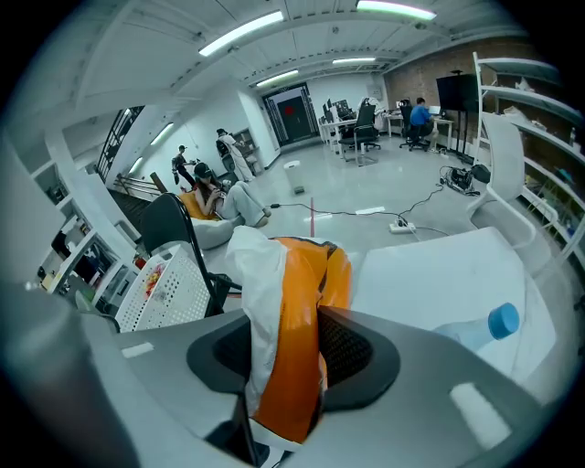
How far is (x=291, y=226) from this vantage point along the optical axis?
1.354 metres

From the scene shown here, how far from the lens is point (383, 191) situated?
133.9cm

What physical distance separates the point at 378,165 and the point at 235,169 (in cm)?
302.2

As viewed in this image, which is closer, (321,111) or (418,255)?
(418,255)

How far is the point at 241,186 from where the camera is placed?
4.578 feet

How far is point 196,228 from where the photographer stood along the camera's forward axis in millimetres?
1218

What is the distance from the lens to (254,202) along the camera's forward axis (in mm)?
1465

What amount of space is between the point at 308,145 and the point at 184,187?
4.993 metres

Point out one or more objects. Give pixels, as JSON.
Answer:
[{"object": "orange snack bag", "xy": [296, 283]}]

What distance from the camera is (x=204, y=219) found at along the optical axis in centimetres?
141.5

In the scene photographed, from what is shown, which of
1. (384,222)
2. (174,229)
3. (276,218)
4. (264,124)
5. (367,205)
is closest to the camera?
(174,229)

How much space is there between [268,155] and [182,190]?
3471 millimetres

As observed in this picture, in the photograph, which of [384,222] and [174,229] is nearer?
[174,229]

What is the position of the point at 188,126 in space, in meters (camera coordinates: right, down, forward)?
(-3.090, -3.305, 2.847)

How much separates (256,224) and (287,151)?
4.916 m

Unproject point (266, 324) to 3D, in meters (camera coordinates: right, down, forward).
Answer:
(-0.015, 0.049, 0.070)

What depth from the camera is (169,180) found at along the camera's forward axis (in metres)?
3.821

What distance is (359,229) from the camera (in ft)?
3.445
